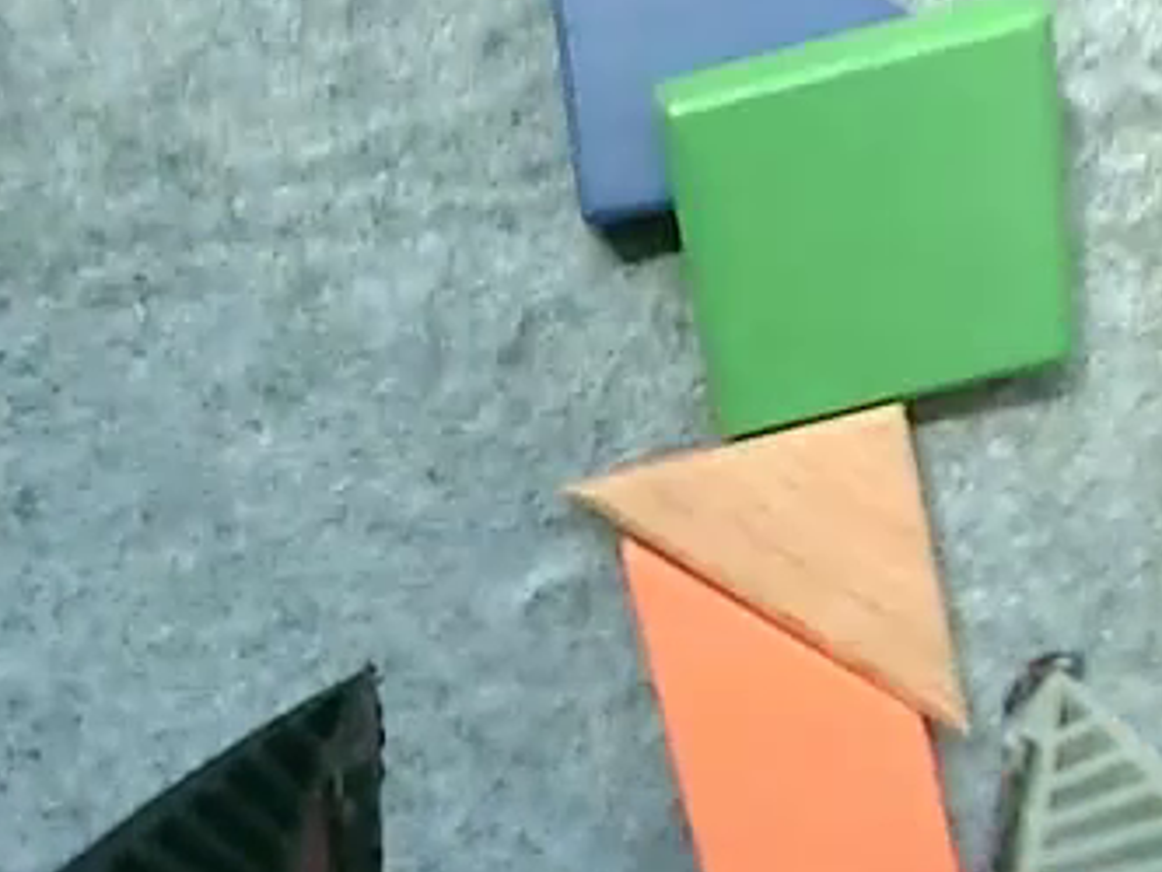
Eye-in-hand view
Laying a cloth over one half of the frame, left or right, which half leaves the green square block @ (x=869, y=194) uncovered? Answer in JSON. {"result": "left"}
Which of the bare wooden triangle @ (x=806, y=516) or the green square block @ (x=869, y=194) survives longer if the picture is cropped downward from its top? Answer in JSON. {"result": "the bare wooden triangle"}
